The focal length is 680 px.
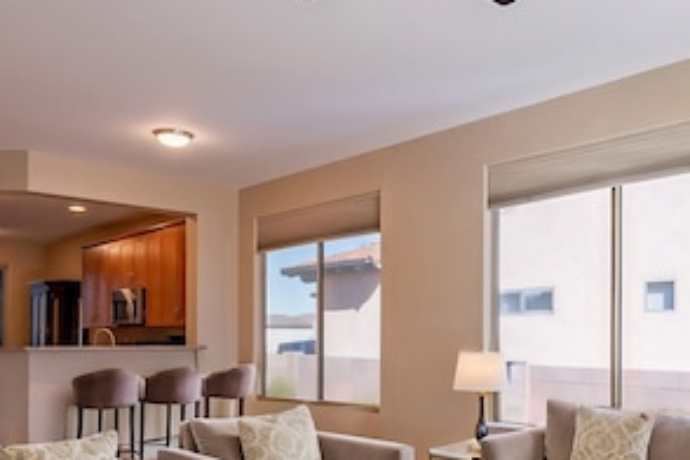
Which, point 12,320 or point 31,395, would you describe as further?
point 12,320

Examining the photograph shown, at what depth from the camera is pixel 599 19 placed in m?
3.28

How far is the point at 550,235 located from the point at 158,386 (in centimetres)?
344

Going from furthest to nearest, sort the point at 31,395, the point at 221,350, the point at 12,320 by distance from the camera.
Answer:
the point at 12,320, the point at 221,350, the point at 31,395

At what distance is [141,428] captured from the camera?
228 inches

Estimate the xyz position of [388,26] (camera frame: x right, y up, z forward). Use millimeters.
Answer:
(222, 938, 3410)

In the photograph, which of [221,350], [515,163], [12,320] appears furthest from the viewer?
[12,320]

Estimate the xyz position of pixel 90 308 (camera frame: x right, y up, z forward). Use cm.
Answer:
(-313, -103, 861)

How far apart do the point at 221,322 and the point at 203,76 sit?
313 cm

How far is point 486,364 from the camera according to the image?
3.81 meters

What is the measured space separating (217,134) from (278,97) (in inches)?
37.5

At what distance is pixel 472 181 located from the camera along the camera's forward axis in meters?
4.61

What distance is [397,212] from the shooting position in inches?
200

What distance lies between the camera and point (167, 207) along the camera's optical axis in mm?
6420

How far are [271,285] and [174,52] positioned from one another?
10.2ft

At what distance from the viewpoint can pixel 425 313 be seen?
4760 millimetres

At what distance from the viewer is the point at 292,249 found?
248 inches

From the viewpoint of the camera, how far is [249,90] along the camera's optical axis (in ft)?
14.0

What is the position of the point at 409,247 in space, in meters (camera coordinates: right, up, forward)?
(0.48, -0.15, 4.95)

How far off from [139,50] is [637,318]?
3.08 metres

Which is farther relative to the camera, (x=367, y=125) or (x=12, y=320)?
(x=12, y=320)

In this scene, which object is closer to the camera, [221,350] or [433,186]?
[433,186]

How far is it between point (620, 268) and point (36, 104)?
3.73 m
